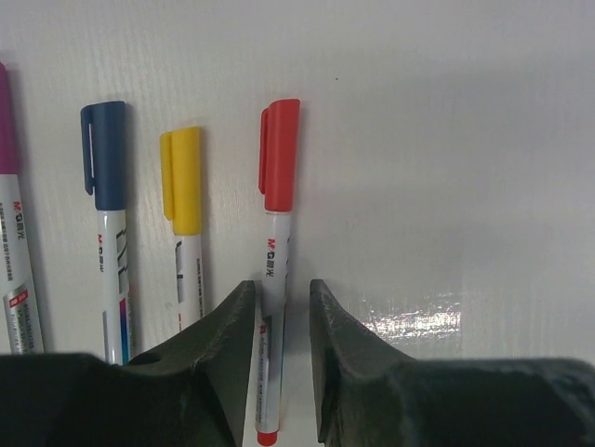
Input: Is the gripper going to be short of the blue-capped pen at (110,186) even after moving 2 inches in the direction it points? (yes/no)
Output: no
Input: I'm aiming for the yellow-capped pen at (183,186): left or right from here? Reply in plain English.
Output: Left, judging by the image.
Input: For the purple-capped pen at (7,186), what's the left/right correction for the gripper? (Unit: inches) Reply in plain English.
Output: 4.2 inches to the left, more or less.
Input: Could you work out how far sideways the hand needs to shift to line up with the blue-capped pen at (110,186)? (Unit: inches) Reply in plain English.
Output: From here, 2.5 inches to the left.
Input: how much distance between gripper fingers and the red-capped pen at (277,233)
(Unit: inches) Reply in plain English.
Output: It measures 0.9 inches.
